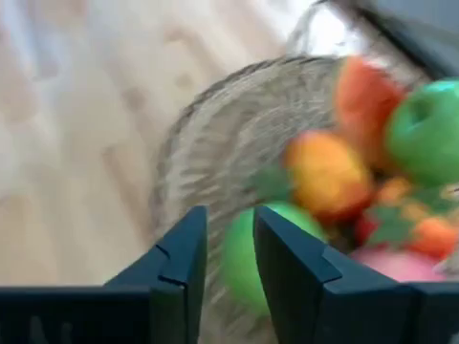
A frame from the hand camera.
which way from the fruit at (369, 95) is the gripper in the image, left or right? Left.
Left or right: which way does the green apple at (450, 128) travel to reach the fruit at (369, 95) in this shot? Left.
